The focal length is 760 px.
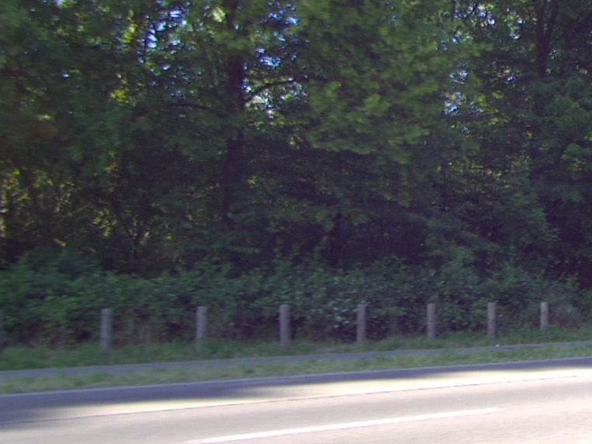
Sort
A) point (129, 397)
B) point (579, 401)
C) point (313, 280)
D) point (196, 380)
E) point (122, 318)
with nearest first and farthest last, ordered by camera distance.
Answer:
point (579, 401), point (129, 397), point (196, 380), point (122, 318), point (313, 280)

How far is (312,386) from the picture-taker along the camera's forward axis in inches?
349

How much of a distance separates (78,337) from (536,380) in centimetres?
887

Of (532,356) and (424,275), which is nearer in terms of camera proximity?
(532,356)

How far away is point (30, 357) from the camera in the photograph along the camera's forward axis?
41.7 ft

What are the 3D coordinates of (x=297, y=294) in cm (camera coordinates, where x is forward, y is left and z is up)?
(1543, -6, -141)

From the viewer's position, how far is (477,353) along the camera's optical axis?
471 inches

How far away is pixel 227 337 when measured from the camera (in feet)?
46.9

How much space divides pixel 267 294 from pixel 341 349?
7.59 ft

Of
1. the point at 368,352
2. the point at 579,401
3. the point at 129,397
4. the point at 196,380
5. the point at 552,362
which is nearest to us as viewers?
the point at 579,401

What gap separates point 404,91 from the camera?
1439 cm

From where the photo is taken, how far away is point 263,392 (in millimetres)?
8501

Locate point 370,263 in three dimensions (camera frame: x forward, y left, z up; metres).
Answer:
(17.35, -1.71, -0.91)

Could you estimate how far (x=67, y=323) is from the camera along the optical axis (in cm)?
1424

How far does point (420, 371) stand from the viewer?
9.97 m

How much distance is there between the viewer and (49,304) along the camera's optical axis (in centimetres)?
1408

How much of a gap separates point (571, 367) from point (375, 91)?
266 inches

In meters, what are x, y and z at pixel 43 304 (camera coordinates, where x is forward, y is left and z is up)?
(14.07, 4.38, -1.41)

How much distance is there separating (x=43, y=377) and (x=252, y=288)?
6099 mm

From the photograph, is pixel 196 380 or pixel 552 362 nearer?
pixel 196 380

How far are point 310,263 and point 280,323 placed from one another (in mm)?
2195

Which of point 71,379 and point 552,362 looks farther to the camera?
point 552,362

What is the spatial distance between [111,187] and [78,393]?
11406 mm
